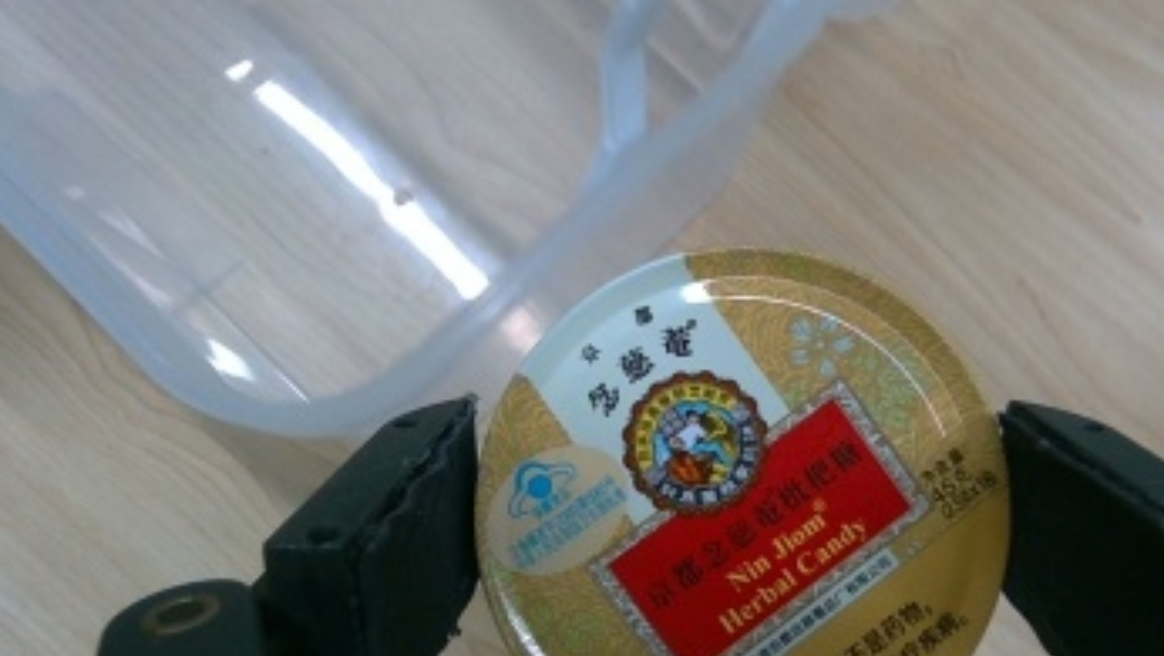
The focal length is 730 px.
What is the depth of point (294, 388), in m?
0.23
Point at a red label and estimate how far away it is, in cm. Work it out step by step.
Location: (718, 566)
Edges: (650, 620), (874, 454)
Apparent size = √((874 − 650)² + (620 − 454)²) = 279 px
True size ≈ 3.2 cm
Depth = focal length × true size / apparent size = 730 × 3.2 / 279 = 8.4 cm
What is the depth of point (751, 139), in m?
0.27
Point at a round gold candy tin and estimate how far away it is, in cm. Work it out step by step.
Location: (745, 506)
Edges: (479, 518), (1007, 518)
Apparent size = 1007 − 479 = 528 px
True size ≈ 6.2 cm
Depth = focal length × true size / apparent size = 730 × 6.2 / 528 = 8.6 cm
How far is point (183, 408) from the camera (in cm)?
22.6
